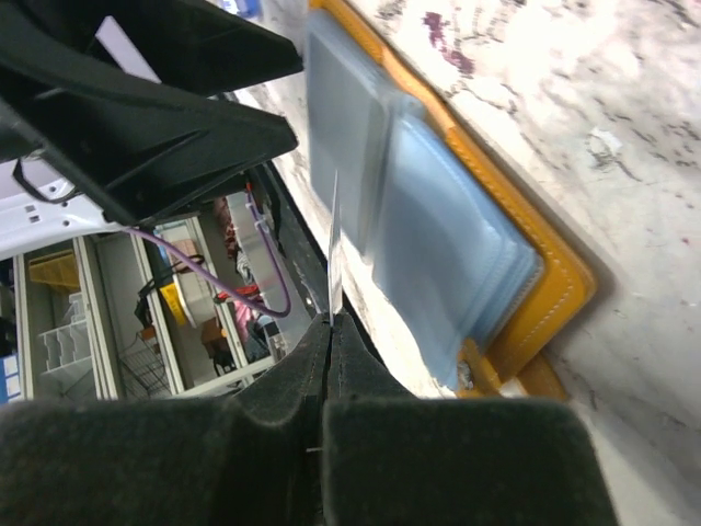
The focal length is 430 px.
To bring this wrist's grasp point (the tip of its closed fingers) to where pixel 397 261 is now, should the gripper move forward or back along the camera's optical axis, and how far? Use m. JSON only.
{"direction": "forward", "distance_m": 0.027}

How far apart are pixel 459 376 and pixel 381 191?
75mm

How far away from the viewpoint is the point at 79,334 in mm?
2336

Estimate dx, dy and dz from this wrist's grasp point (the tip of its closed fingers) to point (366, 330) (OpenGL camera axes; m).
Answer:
(0.015, -0.029, -0.173)

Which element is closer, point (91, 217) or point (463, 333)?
point (463, 333)

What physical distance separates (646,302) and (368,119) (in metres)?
0.104

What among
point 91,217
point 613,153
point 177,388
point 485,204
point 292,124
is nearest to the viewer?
point 613,153

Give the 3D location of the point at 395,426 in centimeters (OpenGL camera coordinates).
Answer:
(0.3, -1.2, -3.2)

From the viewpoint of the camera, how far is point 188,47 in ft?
0.688

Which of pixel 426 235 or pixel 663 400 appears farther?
pixel 426 235

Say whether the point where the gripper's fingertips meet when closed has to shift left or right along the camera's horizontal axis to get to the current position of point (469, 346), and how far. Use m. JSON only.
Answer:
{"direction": "right", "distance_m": 0.042}

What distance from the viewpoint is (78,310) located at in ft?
7.875

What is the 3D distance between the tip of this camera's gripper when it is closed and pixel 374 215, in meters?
0.054

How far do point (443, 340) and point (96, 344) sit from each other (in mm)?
2536

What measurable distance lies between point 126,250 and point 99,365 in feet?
2.527

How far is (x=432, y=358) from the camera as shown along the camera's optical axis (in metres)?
0.174

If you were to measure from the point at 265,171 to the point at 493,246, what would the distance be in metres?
0.364

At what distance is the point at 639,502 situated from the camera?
11.2 centimetres

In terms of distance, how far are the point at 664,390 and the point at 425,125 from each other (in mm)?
93

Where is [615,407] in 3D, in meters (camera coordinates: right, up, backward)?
(0.066, -0.036, -0.108)

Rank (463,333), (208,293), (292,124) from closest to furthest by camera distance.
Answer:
1. (463,333)
2. (292,124)
3. (208,293)

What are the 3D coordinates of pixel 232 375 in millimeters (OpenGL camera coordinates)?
(-634, -571, -2243)

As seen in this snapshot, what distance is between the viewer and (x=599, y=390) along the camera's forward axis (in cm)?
11.1

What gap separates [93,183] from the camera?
17.1 centimetres

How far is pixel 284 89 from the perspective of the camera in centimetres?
27.5

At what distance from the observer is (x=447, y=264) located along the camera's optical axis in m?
0.139

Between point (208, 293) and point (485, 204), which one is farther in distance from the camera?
point (208, 293)
